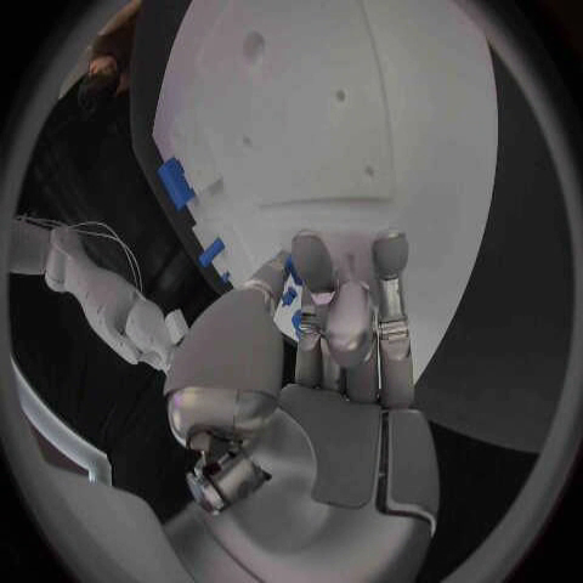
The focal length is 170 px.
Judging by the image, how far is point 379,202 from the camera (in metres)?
0.081

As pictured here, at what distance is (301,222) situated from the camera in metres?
0.123

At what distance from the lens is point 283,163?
0.311ft

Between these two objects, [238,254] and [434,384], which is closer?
[434,384]

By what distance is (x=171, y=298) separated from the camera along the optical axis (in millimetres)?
1077

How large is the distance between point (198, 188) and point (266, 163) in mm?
114

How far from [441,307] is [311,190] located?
0.359 feet

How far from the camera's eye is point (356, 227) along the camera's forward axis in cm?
9.6

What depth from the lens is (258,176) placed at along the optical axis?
115 millimetres

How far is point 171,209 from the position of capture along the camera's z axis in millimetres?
381

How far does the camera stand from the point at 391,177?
0.064 meters

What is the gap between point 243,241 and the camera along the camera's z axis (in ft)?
0.651

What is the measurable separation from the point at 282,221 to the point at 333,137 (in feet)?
0.245

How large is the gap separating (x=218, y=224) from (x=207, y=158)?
0.073m

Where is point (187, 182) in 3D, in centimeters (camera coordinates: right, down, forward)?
(-15.6, -12.6, 19.2)

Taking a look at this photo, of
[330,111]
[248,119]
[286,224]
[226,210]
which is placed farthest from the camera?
[226,210]

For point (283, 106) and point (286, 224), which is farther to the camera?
point (286, 224)

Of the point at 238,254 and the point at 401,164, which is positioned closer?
the point at 401,164

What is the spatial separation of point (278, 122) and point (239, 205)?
93mm

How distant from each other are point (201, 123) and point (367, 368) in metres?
0.207

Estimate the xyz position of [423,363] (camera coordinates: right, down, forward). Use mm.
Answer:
(128, 58, 130)

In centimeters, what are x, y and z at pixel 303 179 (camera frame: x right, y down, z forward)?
(0.5, -5.6, 9.5)

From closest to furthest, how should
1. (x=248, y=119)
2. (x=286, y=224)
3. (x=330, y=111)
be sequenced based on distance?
1. (x=330, y=111)
2. (x=248, y=119)
3. (x=286, y=224)
